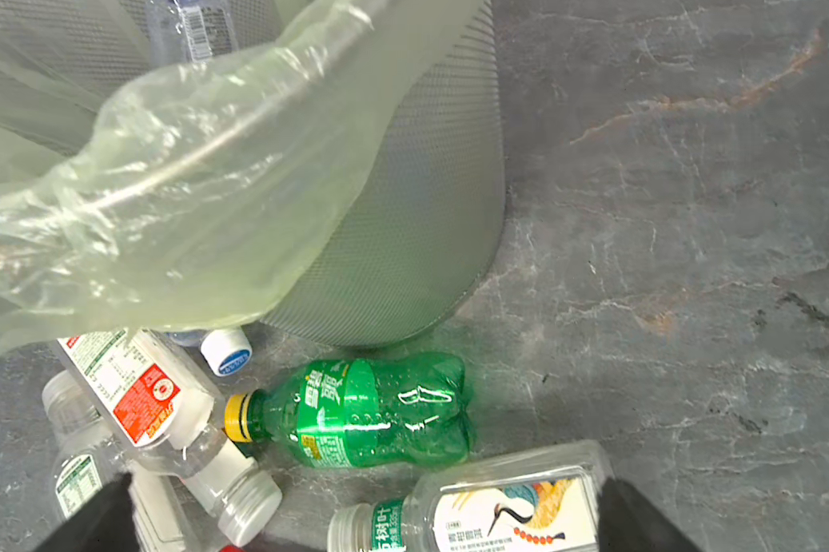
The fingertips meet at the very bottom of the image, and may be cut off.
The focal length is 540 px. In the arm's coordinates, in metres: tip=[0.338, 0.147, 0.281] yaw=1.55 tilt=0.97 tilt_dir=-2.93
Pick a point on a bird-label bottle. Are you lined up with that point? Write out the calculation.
Bird-label bottle: pixel (492, 530)
Going straight down, the gripper lands at: (504, 510)
Gap right in the image ≈ -0.008 m
Gap up in the image ≈ -0.009 m
Image right, in the arm's axes = (cos(yaw), sin(yaw)) = (cos(1.55), sin(1.55)) = (0.021, 1.000)
Image up, in the arm's axes = (-sin(yaw), cos(yaw)) = (-1.000, 0.021)
Move = gap right × image right + gap up × image up = -0.008 × (0.021, 1.000) + (-0.009) × (-1.000, 0.021) = (0.009, -0.008) m
Target = tip + move = (0.338, 0.147) + (0.009, -0.008) = (0.347, 0.139) m
Length of the move = √(0.009² + (-0.008)²) = 0.012 m
Lined up (within 0.02 m)? 0.012 < 0.02, so yes
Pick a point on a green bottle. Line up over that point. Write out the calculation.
Green bottle: pixel (358, 414)
Going straight down, the gripper lands at: (504, 510)
Gap right in the image ≈ -0.080 m
Gap up in the image ≈ 0.046 m
Image right, in the arm's axes = (cos(yaw), sin(yaw)) = (cos(1.55), sin(1.55)) = (0.021, 1.000)
Image up, in the arm's axes = (-sin(yaw), cos(yaw)) = (-1.000, 0.021)
Move = gap right × image right + gap up × image up = -0.080 × (0.021, 1.000) + 0.046 × (-1.000, 0.021) = (-0.048, -0.079) m
Target = tip + move = (0.338, 0.147) + (-0.048, -0.079) = (0.290, 0.068) m
Length of the move = √((-0.048)² + (-0.079)²) = 0.092 m
Lined up before moving (within 0.02 m)? 0.092 ≥ 0.02, so no
